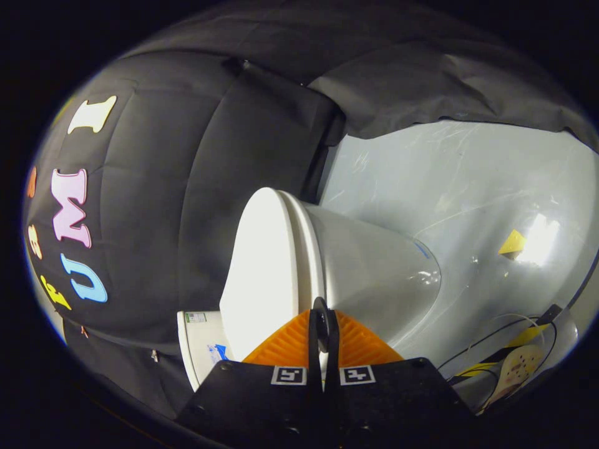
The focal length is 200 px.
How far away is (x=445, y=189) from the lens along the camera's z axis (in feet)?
1.290

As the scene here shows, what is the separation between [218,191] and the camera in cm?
78.2

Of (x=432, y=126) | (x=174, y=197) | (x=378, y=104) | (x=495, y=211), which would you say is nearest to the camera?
(x=495, y=211)

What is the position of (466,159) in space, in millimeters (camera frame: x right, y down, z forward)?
(401, -192, 337)

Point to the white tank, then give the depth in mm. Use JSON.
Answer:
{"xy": [201, 346], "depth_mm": 410}

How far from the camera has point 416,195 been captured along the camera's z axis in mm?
478

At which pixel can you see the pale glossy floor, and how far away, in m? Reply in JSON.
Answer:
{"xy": [482, 187], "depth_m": 0.294}

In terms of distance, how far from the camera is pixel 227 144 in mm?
704

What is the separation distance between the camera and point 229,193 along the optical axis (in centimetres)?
81.2

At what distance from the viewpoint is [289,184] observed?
3.138ft

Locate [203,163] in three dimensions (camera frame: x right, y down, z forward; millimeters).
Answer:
(-385, -274, 687)

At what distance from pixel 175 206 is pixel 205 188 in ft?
0.505

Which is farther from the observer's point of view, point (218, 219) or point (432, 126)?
point (218, 219)

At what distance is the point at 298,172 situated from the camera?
0.954 m

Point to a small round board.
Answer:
(516,365)

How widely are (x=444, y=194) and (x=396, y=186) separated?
0.174 m

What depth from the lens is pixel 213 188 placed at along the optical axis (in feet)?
2.503

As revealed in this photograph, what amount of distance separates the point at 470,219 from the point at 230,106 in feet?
2.918

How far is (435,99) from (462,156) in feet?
0.800

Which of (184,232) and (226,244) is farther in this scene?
(226,244)

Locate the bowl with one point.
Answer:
(375, 274)
